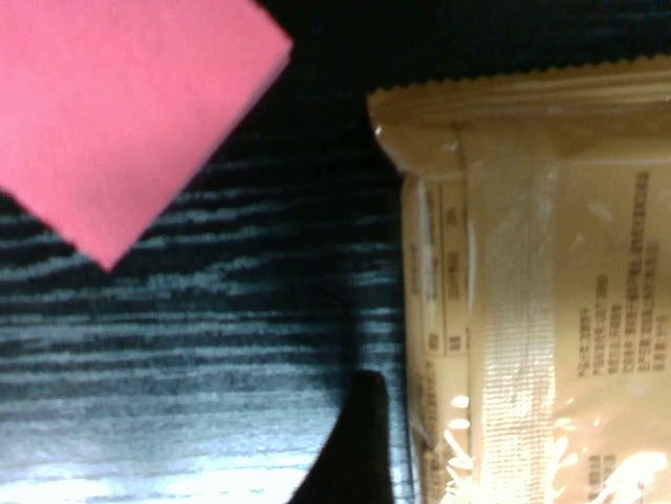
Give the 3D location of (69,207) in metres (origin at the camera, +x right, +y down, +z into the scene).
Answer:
(-0.035, -0.007, 0.084)

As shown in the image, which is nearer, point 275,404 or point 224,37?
point 224,37

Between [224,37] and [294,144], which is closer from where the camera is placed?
[224,37]

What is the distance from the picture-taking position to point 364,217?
119mm

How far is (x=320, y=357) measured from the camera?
0.12 metres

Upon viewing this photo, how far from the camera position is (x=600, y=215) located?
0.10 m

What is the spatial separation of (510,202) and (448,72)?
0.03 m

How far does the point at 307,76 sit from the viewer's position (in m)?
0.11

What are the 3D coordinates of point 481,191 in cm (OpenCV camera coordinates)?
(2.4, -1.1, 10.3)

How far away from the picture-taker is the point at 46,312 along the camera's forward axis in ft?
0.39

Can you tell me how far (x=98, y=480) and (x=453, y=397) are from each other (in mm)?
72

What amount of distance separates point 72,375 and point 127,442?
17mm

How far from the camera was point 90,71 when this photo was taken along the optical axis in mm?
82

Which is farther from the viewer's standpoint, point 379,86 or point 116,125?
point 379,86

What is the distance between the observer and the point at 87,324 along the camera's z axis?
121 mm

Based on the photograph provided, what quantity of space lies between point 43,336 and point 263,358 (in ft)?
0.14

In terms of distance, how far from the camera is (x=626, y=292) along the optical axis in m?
0.11

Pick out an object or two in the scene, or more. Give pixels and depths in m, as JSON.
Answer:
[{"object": "pink block", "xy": [115, 105], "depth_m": 0.083}, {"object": "wrapper", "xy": [545, 305], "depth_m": 0.108}]
